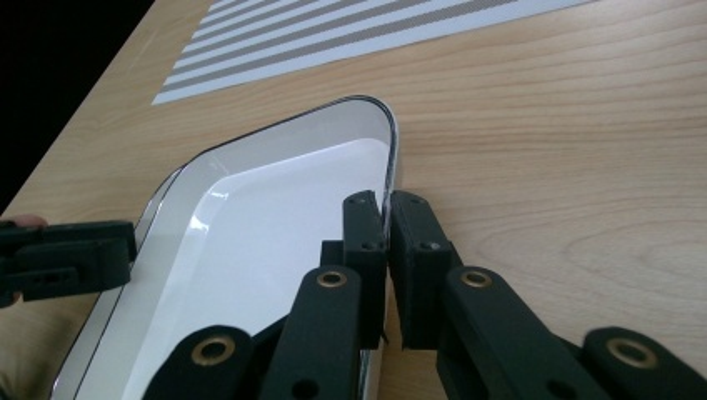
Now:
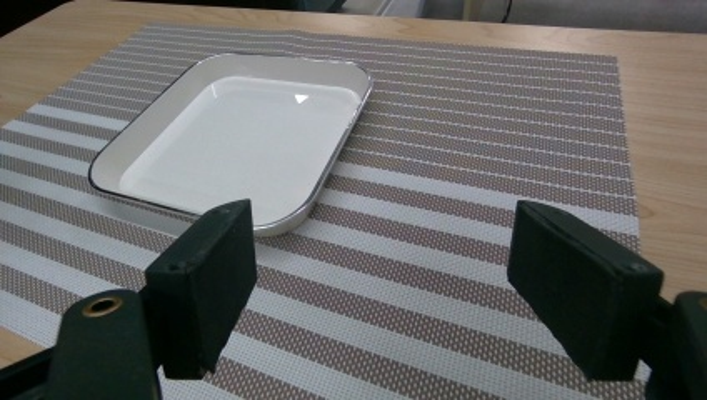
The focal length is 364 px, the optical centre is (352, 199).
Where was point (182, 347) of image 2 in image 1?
on the gripper
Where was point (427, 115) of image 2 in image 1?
out of view
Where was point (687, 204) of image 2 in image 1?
out of view
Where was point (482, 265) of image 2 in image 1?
out of view
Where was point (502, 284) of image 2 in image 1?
out of view
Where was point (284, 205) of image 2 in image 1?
out of view
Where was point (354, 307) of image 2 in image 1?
out of view
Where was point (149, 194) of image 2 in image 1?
out of view
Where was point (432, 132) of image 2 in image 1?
out of view
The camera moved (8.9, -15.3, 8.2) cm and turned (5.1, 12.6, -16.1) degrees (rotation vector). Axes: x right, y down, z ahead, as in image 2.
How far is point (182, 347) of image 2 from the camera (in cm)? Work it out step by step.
Same point in image 1: it moves with the camera, so can't triangulate
Depth by eye ≈ 6.7 cm
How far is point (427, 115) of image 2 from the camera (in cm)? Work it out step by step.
Same point in image 1: out of view, so can't triangulate
Depth by eye ≈ 24.5 cm
